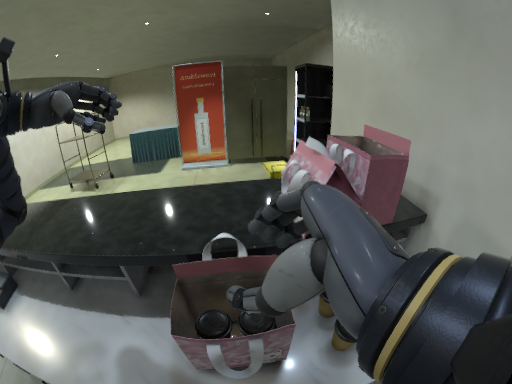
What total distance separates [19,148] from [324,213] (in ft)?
21.077

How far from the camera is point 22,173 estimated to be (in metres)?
2.886

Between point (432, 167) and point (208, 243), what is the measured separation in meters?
0.780

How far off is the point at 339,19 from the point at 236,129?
3173mm

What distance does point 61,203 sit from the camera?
0.736 metres

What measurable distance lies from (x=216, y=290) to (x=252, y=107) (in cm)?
374.5

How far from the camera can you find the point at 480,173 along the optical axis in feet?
1.218

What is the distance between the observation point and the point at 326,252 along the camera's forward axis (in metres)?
0.090

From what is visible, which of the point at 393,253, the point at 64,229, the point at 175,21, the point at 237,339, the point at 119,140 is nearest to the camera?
the point at 393,253

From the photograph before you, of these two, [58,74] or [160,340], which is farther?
[58,74]

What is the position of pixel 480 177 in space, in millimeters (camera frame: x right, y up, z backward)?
(663, 43, -373)

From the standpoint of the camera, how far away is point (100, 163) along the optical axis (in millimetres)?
4991

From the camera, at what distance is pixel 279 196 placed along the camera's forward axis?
17.6 centimetres

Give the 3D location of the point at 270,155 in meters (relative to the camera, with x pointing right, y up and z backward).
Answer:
(0.297, 0.748, -4.300)

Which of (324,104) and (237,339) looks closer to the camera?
(237,339)

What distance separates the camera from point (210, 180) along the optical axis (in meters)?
3.554

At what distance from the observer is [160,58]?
5.854 metres

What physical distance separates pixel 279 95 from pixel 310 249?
4157 mm

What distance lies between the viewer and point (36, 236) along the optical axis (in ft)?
1.631

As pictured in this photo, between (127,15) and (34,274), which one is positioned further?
(127,15)

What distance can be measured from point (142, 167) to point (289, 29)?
4.655 m

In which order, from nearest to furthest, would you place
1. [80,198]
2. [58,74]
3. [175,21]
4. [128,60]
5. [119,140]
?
1. [80,198]
2. [175,21]
3. [58,74]
4. [128,60]
5. [119,140]

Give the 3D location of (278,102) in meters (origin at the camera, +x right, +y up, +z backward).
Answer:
(0.434, 1.728, -3.837)
